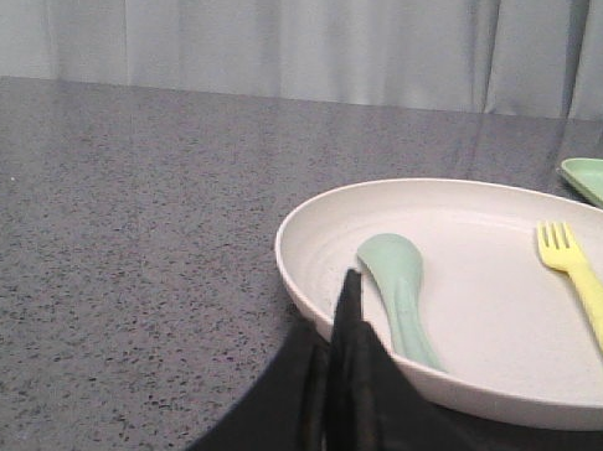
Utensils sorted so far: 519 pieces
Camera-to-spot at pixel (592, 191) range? 45.5 cm
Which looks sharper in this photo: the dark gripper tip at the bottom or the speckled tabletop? The speckled tabletop
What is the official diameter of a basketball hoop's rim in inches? 18 inches
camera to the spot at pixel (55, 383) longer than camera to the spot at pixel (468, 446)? yes
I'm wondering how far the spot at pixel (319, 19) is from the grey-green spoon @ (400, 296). 51.6 cm
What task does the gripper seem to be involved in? It seems to be handling toy-like dishes and utensils on a table.
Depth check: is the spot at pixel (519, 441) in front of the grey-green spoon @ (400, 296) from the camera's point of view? yes
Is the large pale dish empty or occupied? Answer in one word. Occupied
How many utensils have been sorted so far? 519 pieces
